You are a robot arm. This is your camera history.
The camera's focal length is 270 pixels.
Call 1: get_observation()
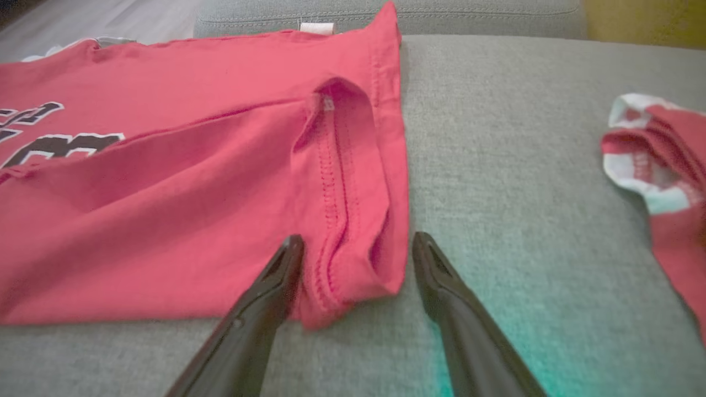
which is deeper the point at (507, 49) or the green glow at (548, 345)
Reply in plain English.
Of the point at (507, 49) and the green glow at (548, 345), the one sitting further away is the point at (507, 49).

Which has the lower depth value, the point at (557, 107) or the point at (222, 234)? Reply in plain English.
Of the point at (557, 107) and the point at (222, 234), nearest the camera position is the point at (222, 234).

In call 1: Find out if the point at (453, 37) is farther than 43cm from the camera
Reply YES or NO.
NO

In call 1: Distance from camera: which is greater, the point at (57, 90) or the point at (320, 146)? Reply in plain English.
Seen from the camera, of the point at (57, 90) and the point at (320, 146) the further one is the point at (57, 90).

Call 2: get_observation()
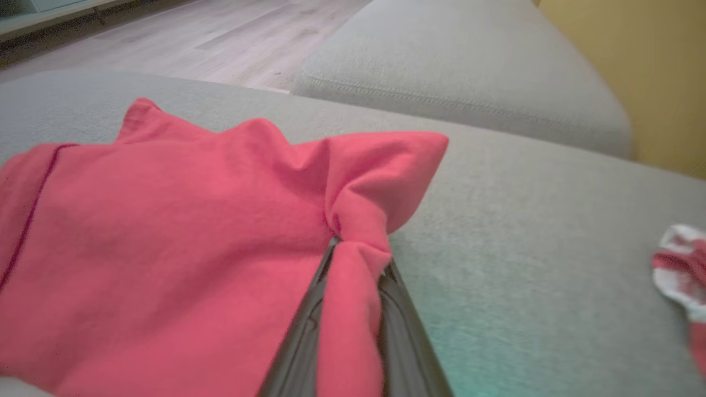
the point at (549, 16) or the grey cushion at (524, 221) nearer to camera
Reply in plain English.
Comparing the point at (549, 16) with the grey cushion at (524, 221), the nearer to the camera is the grey cushion at (524, 221).

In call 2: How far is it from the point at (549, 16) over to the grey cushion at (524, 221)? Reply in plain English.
Taking depth into account, the point at (549, 16) and the grey cushion at (524, 221) are 113.4cm apart.

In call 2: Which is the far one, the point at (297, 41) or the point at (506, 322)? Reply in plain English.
Comparing the point at (297, 41) with the point at (506, 322), the object at greater depth is the point at (297, 41).

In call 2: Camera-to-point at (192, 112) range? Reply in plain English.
The estimated depth of the point at (192, 112) from the camera is 25.0cm.

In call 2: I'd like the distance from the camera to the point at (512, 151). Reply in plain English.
The point at (512, 151) is at a depth of 23.4cm.

